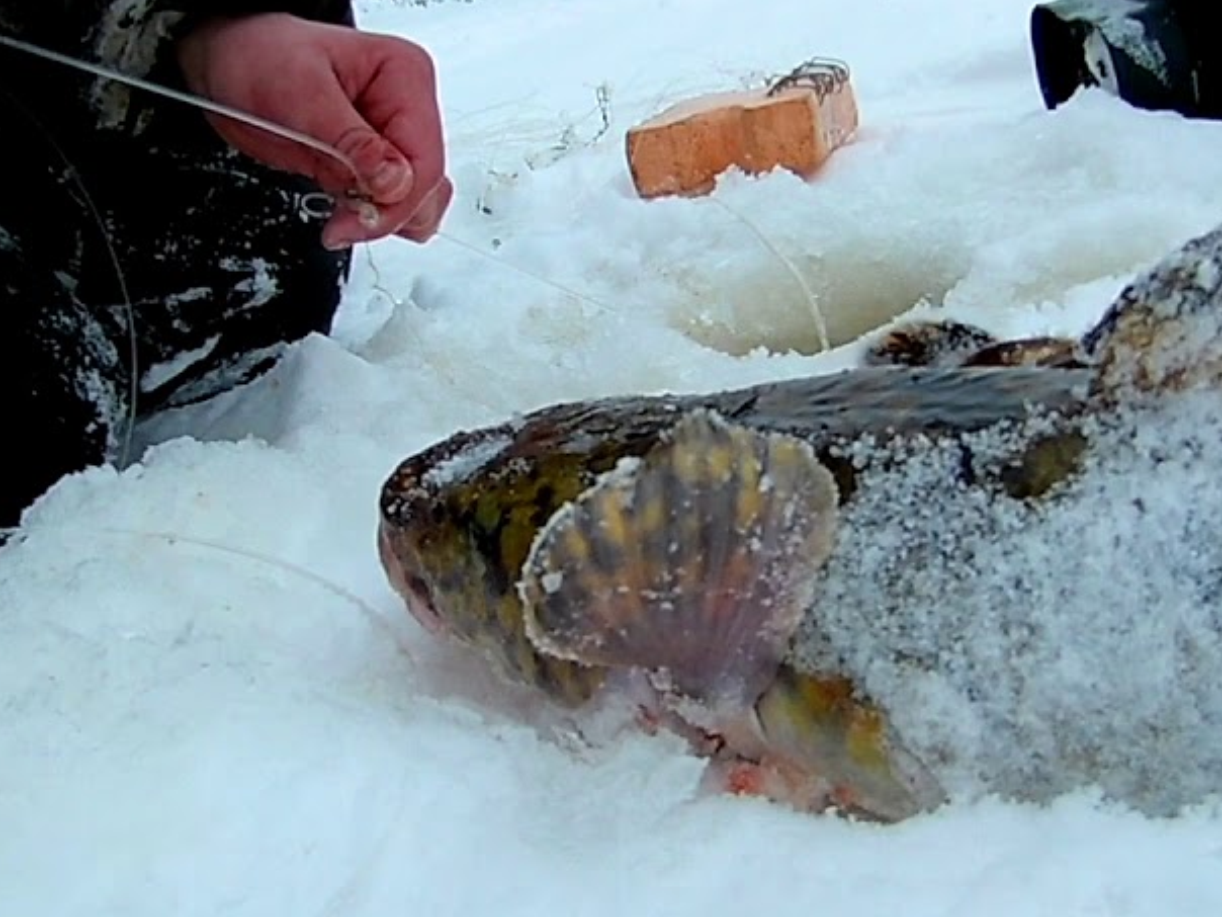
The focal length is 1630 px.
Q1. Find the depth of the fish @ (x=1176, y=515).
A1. About 467 mm.

